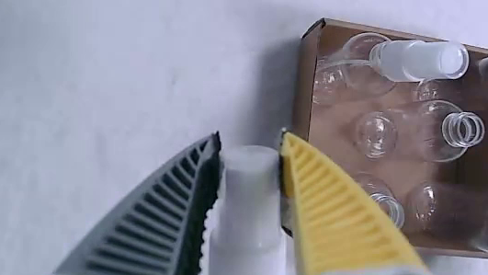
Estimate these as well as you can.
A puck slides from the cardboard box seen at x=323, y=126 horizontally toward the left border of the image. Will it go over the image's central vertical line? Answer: Yes.
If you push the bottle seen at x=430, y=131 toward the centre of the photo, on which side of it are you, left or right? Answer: Right.
